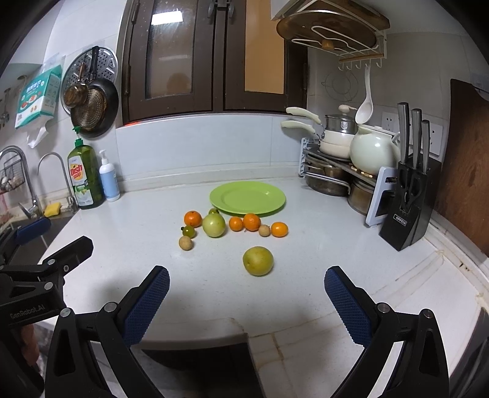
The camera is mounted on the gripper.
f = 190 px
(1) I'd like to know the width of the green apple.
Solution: about 50 millimetres
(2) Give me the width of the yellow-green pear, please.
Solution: about 50 millimetres
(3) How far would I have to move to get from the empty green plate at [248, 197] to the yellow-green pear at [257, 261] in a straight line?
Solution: about 301 millimetres
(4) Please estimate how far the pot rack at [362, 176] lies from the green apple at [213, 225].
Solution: about 391 millimetres
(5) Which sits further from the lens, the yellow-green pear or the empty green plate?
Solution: the empty green plate
